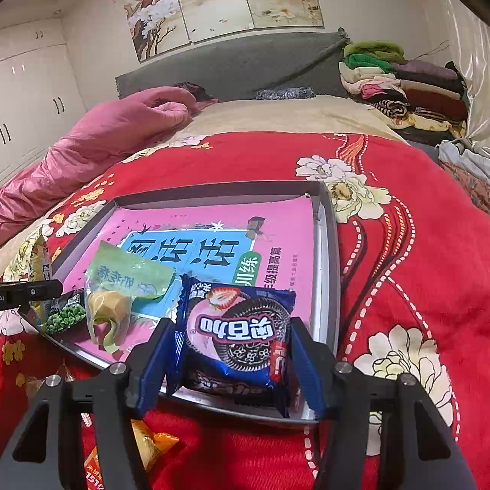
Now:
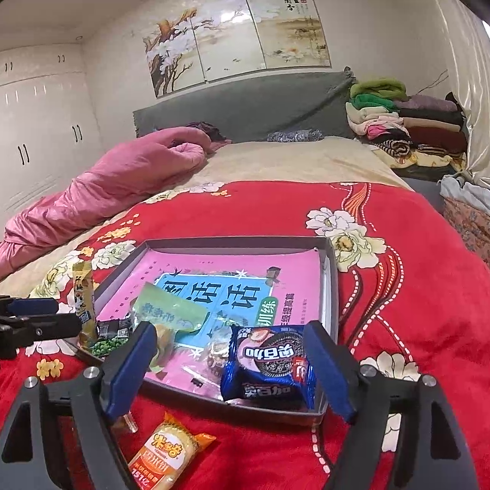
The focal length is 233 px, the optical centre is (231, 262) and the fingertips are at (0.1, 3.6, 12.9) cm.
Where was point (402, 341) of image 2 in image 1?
[419, 311]
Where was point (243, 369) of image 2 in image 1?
[194, 352]
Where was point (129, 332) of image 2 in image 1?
[81, 301]
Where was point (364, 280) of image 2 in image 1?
[368, 233]
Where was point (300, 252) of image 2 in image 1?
[288, 199]
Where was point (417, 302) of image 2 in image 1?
[435, 263]
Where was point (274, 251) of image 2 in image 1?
[258, 199]
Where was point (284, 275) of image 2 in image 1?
[269, 226]
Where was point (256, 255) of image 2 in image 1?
[236, 204]
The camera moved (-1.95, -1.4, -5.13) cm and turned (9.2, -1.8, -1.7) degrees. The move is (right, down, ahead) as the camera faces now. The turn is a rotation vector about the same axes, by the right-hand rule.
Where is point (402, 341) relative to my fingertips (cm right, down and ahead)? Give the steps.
Same point in image 1: (419, 311)
Lens distortion: large, but it has little effect on this depth
With the camera's turn undone = (419, 311) rotated by (-9.2, 1.8, 1.7) degrees = (439, 360)
Parallax in x = 439 − 402 = 37 px
Pixels from centre = 439 − 231 = 208 px
Depth = (focal length × move right − pixels from centre × move ahead) / parallax = (233 × (-1.95) − 208 × (-5.13)) / 37 = (-454.35 − (-1067.04)) / 37 = 612.69 / 37 = 16.6 cm
Right of the camera ≈ 16.0 cm
Down from the camera ≈ 7.4 cm
From the fingertips = (right, down, depth) − fingertips = (16.0, 7.4, 16.6) − (0.1, 3.6, 12.9) = (15.9, 3.8, 3.7) cm
If I closed now, would that point be between the fingertips? no
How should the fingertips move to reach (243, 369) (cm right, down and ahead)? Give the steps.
Same point in image 1: (194, 352)
Lens distortion: small
With the camera's turn undone = (194, 352) rotated by (-9.2, 1.8, 1.7) degrees = (195, 397)
Parallax in x = 195 − 243 = -48 px
Pixels from centre = 195 − 231 = -36 px
Depth = (focal length × move right − pixels from centre × move ahead) / parallax = (233 × (-1.95) − (-36) × (-5.13)) / (-48) = (-454.35 − 184.68) / (-48) = -639.03 / (-48) = 13.3 cm
Right of the camera ≈ 0.7 cm
Down from the camera ≈ 6.6 cm
From the fingertips = (right, down, depth) − fingertips = (0.7, 6.6, 13.3) − (0.1, 3.6, 12.9) = (0.6, 3.0, 0.4) cm
If I closed now, would that point be between the fingertips? no
